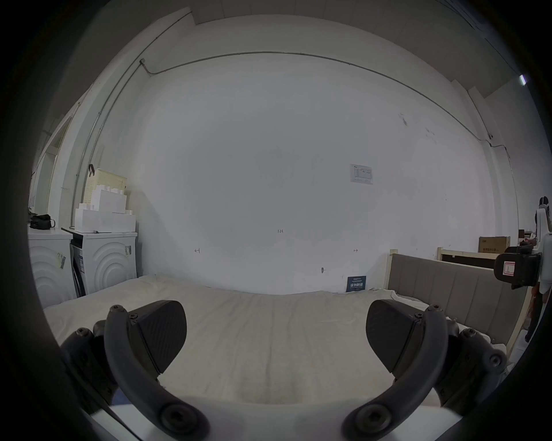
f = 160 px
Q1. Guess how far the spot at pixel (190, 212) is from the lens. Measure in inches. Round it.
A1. Maybe 47in.

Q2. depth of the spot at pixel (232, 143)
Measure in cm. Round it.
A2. Looks like 123cm.

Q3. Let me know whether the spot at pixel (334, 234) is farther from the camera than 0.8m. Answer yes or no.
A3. Yes.

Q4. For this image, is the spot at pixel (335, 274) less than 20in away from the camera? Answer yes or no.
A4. No.

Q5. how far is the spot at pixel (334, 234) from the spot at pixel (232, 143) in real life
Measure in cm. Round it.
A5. It comes to 111cm.

